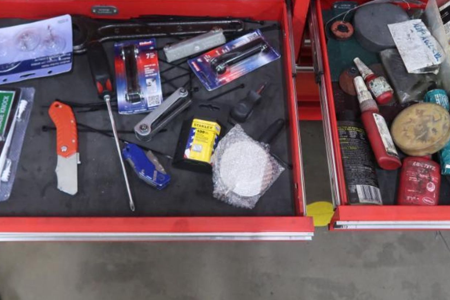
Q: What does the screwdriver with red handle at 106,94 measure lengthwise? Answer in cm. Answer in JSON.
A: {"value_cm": 26.1}
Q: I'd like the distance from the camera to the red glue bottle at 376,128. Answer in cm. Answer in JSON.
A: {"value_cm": 94.8}
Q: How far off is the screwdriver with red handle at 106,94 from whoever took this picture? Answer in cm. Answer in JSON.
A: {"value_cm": 97.3}
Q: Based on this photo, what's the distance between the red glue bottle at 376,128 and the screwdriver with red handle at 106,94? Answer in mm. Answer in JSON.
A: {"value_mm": 405}
